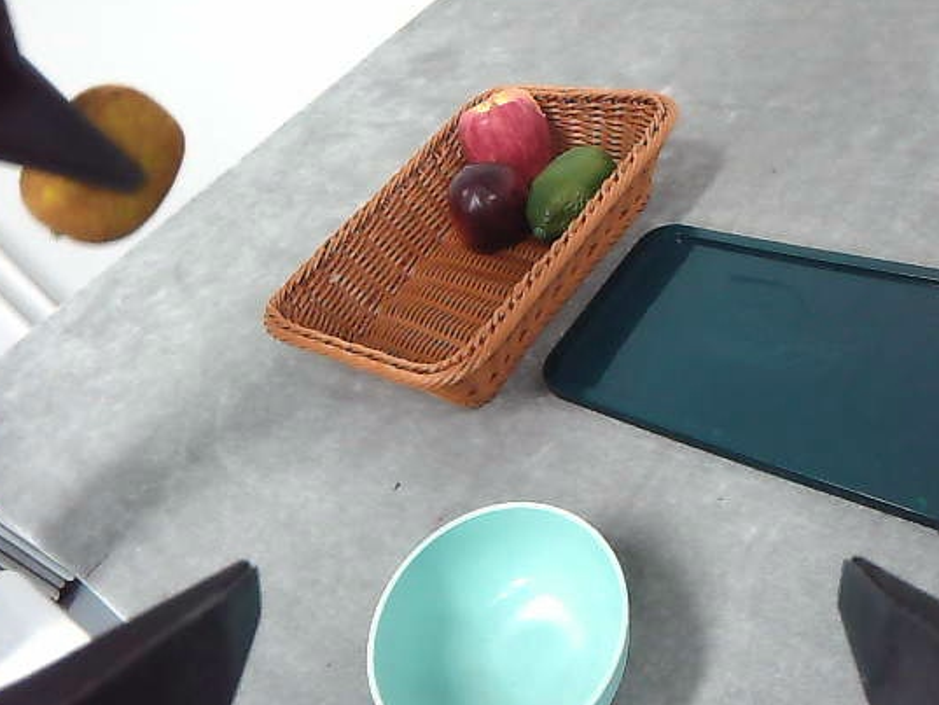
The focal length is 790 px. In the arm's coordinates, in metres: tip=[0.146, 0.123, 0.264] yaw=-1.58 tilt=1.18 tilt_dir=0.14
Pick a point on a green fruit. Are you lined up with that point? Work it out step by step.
Green fruit: pixel (570, 188)
Going straight down, the gripper lands: below the picture
Offset right in the picture ~ -0.043 m
Offset up in the picture ~ 0.411 m
Picture right, in the arm's axes = (cos(yaw), sin(yaw)) = (cos(-1.58), sin(-1.58)) = (-0.009, -1.000)
Picture up, in the arm's axes = (-sin(yaw), cos(yaw)) = (1.000, -0.009)
Move = offset right * picture right + offset up * picture up = -0.043 * (-0.009, -1.000) + 0.411 * (1.000, -0.009) = (0.411, 0.039) m
Target = tip + move = (0.146, 0.123) + (0.411, 0.039) = (0.557, 0.162) m
Length of the move = sqrt(0.411**2 + 0.039**2) = 0.413 m
Lined up (within 0.02 m)? 0.413 >= 0.02, so no
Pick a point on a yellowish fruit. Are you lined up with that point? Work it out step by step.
Yellowish fruit: pixel (142, 125)
Going straight down, the gripper lands: below the picture
Offset right in the picture ~ -0.162 m
Offset up in the picture ~ 0.226 m
Picture right, in the arm's axes = (cos(yaw), sin(yaw)) = (cos(-1.58), sin(-1.58)) = (-0.009, -1.000)
Picture up, in the arm's axes = (-sin(yaw), cos(yaw)) = (1.000, -0.009)
Move = offset right * picture right + offset up * picture up = -0.162 * (-0.009, -1.000) + 0.226 * (1.000, -0.009) = (0.227, 0.160) m
Target = tip + move = (0.146, 0.123) + (0.227, 0.160) = (0.373, 0.283) m
Length of the move = sqrt(0.227**2 + 0.160**2) = 0.278 m
Lined up (within 0.02 m)? 0.278 >= 0.02, so no
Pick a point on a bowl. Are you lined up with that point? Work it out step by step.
Bowl: pixel (497, 634)
Going straight down, the gripper lands: below the picture
Offset right in the picture ~ -0.106 m
Offset up in the picture ~ 0.125 m
Picture right, in the arm's axes = (cos(yaw), sin(yaw)) = (cos(-1.58), sin(-1.58)) = (-0.009, -1.000)
Picture up, in the arm's axes = (-sin(yaw), cos(yaw)) = (1.000, -0.009)
Move = offset right * picture right + offset up * picture up = -0.106 * (-0.009, -1.000) + 0.125 * (1.000, -0.009) = (0.126, 0.105) m
Target = tip + move = (0.146, 0.123) + (0.126, 0.105) = (0.272, 0.228) m
Length of the move = sqrt(0.126**2 + 0.105**2) = 0.164 m
Lined up (within 0.02 m)? 0.164 >= 0.02, so no
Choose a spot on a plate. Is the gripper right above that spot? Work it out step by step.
Plate: pixel (815, 371)
Going straight down, the gripper lands: below the picture
Offset right in the picture ~ 0.077 m
Offset up in the picture ~ 0.256 m
Picture right, in the arm's axes = (cos(yaw), sin(yaw)) = (cos(-1.58), sin(-1.58)) = (-0.009, -1.000)
Picture up, in the arm's axes = (-sin(yaw), cos(yaw)) = (1.000, -0.009)
Move = offset right * picture right + offset up * picture up = 0.077 * (-0.009, -1.000) + 0.256 * (1.000, -0.009) = (0.255, -0.079) m
Target = tip + move = (0.146, 0.123) + (0.255, -0.079) = (0.401, 0.044) m
Length of the move = sqrt(0.255**2 + (-0.079)**2) = 0.267 m
Lined up (within 0.02 m)? 0.267 >= 0.02, so no
